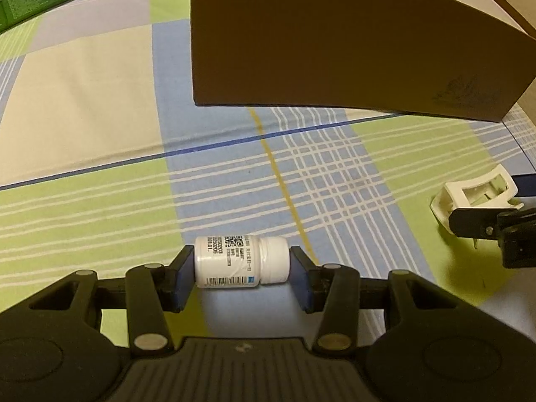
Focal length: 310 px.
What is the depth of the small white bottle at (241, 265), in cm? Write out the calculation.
Actual size: about 2.4 cm
Edge pixels: (241, 235), (242, 287)
Size in the image = sqrt((242 - 241)^2 + (287 - 235)^2) = 52 px
Depth = focal length * actual size / size in the image = 310 * 2.4 / 52 = 14.3 cm
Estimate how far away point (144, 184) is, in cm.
17.8
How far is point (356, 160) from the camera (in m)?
0.204
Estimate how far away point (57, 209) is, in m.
0.163
